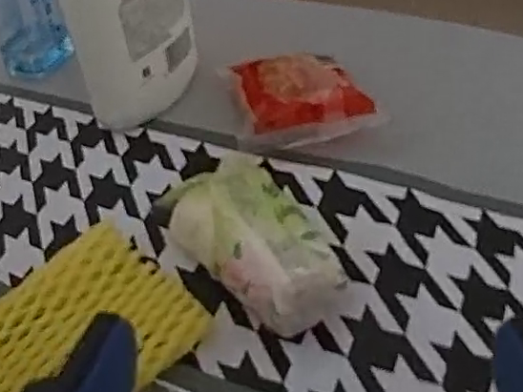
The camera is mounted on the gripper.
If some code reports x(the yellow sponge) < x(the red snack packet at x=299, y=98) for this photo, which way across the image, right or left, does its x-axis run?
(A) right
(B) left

A

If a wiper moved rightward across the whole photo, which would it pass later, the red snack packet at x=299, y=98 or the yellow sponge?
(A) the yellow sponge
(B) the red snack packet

B

